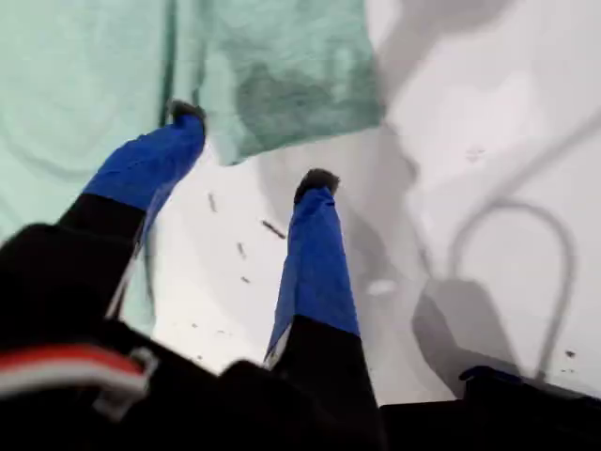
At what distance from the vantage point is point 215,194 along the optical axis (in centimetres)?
26.0

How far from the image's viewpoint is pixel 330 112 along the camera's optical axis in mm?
215

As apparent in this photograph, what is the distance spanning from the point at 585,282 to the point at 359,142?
110 millimetres

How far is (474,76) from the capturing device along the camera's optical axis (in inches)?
7.23

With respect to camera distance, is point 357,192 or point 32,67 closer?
point 357,192

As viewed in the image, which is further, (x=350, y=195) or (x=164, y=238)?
(x=164, y=238)

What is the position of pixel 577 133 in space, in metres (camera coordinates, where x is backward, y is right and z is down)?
(-0.173, 0.104, -0.034)

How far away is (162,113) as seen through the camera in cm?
25.8

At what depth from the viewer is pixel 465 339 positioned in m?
0.22

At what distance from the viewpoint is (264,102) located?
0.753ft

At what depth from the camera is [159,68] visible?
25.0 cm

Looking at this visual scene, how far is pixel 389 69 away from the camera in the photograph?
198 mm

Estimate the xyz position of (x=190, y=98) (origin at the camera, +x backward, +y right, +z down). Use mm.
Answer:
(-246, -57, -68)

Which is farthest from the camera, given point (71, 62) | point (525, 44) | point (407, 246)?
point (71, 62)

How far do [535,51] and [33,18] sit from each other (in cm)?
28.0

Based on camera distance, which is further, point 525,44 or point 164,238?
point 164,238

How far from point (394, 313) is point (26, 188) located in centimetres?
28.4

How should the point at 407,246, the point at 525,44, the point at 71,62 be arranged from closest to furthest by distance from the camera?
the point at 525,44 < the point at 407,246 < the point at 71,62

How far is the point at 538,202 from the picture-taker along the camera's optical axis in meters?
0.19

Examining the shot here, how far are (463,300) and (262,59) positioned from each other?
5.81 inches

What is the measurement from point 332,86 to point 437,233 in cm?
8.2

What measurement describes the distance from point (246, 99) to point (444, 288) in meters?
0.13

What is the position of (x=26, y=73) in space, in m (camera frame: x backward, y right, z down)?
(-0.306, -0.178, -0.100)
